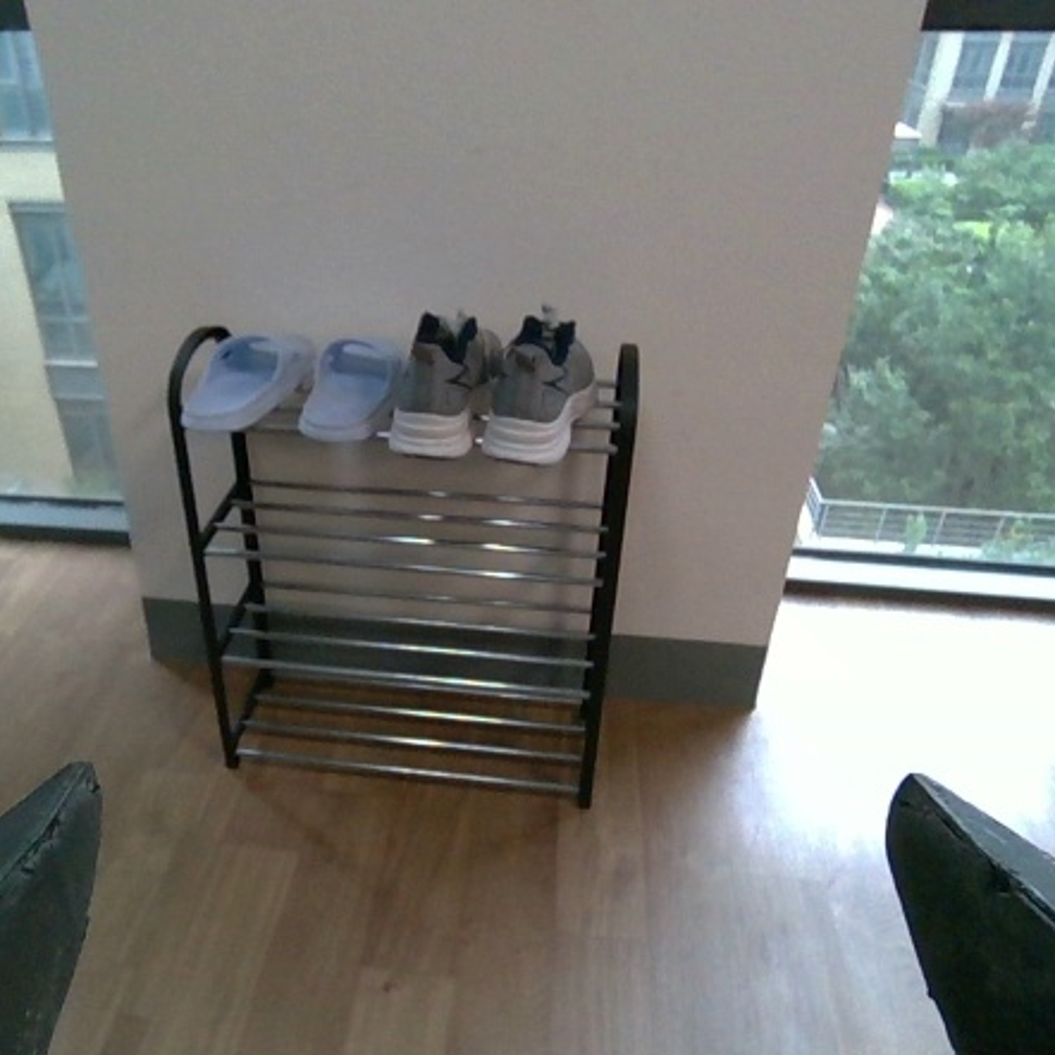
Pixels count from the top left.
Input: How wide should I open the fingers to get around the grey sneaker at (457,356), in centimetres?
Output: roughly 7.9 cm
